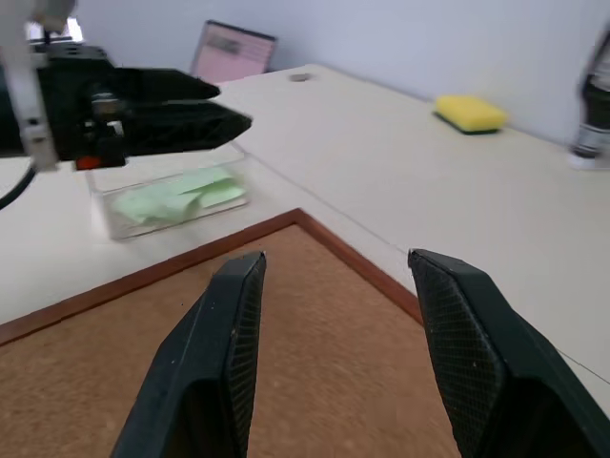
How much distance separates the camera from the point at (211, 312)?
approximately 6.9 centimetres

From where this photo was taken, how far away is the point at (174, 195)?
approximately 37.4 centimetres

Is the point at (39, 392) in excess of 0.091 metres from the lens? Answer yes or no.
yes

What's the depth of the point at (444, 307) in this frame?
approximately 7.9 centimetres

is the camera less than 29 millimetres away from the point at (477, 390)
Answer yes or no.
no

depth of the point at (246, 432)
approximately 7.0 centimetres

